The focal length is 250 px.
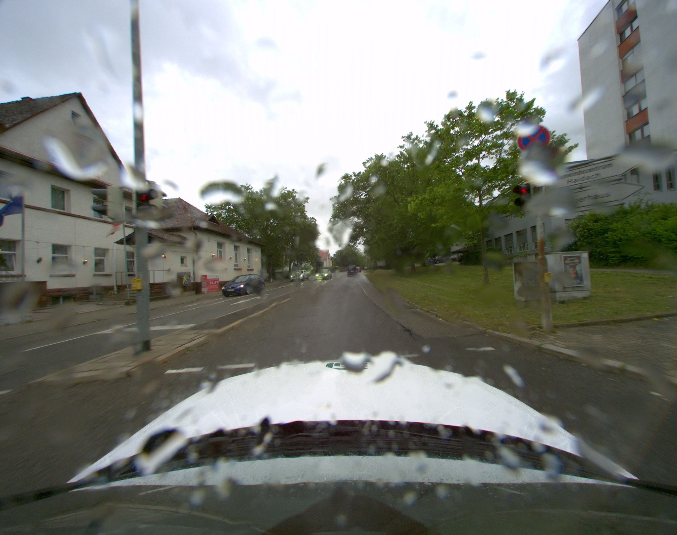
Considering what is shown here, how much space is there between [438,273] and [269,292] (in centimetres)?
1450

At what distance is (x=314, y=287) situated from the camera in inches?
788

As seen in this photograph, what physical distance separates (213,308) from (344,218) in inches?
661

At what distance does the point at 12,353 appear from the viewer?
18.7 feet

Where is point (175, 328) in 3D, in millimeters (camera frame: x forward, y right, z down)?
(7105, -4716, 1732)

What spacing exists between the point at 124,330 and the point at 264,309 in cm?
398

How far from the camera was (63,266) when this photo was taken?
16.0m

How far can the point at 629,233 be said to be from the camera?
46.4 feet

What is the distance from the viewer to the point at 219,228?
1039 inches

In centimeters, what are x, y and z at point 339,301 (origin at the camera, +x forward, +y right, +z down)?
(1129, -15, 158)

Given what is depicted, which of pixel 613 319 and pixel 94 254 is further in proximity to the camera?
pixel 94 254

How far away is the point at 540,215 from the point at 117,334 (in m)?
10.8

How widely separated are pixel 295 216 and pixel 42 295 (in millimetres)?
25940

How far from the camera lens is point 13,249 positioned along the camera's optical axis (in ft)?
45.0

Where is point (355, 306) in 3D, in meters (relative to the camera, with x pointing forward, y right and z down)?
(9.96, 0.49, 1.57)

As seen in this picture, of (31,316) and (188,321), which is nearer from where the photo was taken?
(188,321)

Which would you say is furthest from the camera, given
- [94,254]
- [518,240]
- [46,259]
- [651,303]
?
[518,240]

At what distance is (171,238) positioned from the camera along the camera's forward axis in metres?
18.4

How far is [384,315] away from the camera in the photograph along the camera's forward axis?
7.92 m

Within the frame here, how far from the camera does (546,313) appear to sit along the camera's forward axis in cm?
513

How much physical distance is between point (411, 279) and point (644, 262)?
42.0 feet

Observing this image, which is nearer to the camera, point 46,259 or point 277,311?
point 277,311

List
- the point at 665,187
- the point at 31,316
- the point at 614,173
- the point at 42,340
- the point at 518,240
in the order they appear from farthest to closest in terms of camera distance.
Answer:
the point at 518,240 > the point at 665,187 > the point at 31,316 > the point at 42,340 > the point at 614,173
